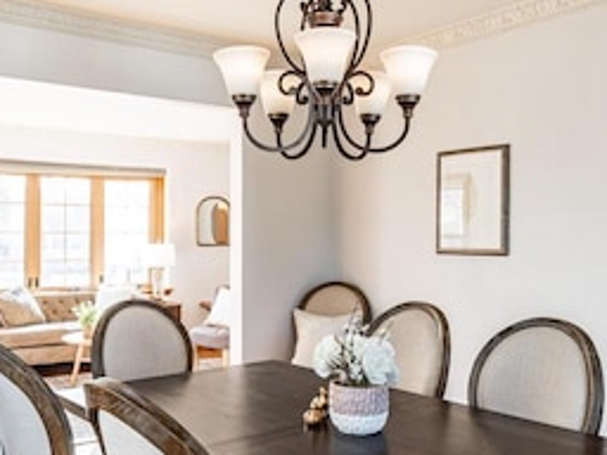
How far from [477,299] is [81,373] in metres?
4.36

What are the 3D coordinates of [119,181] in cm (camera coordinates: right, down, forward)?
(-202, -50, 806)

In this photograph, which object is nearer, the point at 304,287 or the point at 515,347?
the point at 515,347

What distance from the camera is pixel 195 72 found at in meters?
4.01

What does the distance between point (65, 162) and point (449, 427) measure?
6.37 meters

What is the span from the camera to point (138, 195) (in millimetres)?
8238

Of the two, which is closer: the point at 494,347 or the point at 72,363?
the point at 494,347

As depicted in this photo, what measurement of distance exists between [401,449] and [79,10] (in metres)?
2.66

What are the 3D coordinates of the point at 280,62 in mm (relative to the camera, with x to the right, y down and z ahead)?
(-137, -1005, 4486)

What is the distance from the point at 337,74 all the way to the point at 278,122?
0.46m

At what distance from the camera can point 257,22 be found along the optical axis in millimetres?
3727

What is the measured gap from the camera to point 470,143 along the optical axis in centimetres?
376

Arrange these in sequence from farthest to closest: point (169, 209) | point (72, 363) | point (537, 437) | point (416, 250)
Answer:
1. point (169, 209)
2. point (72, 363)
3. point (416, 250)
4. point (537, 437)

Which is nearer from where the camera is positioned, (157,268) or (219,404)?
(219,404)

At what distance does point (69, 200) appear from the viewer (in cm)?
783

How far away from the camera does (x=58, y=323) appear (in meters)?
7.11

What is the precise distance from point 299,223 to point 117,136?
4105 millimetres

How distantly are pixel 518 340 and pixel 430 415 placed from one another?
440 millimetres

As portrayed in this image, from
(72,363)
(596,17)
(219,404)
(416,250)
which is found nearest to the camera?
(219,404)

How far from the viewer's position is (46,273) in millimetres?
7672

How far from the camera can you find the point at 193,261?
8.28 m

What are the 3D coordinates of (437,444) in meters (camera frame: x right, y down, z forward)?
(0.35, 0.57, 1.91)

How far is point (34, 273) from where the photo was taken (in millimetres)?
7575
